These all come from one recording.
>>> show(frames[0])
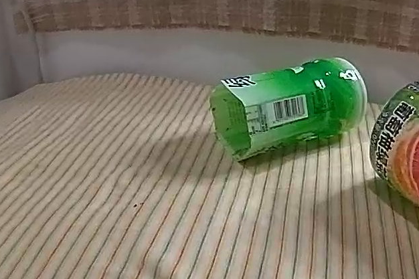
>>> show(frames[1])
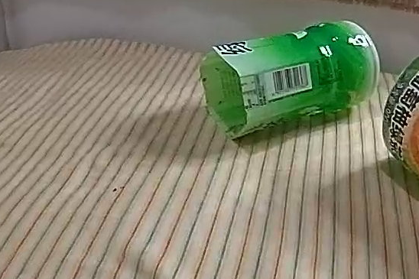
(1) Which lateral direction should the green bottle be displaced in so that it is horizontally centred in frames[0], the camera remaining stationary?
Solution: left
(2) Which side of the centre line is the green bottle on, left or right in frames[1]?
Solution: right
